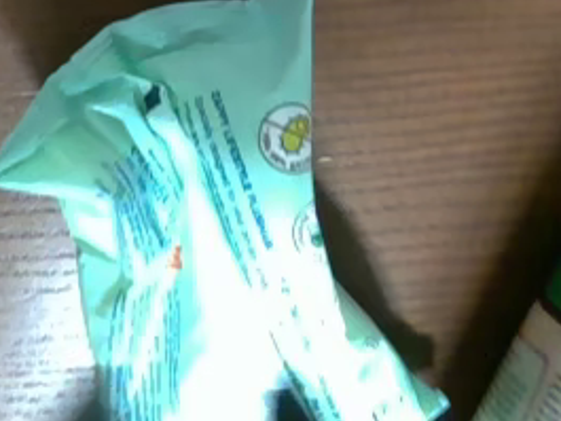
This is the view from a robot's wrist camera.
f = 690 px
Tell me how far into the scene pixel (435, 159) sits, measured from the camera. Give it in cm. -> about 17.7 centimeters
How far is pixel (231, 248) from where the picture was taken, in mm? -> about 117 millimeters
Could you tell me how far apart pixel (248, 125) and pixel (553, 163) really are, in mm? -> about 101 millimeters
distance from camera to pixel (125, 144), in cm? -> about 11.1 centimeters
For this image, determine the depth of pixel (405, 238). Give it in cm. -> about 18.2 centimeters
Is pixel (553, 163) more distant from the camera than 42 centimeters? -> no
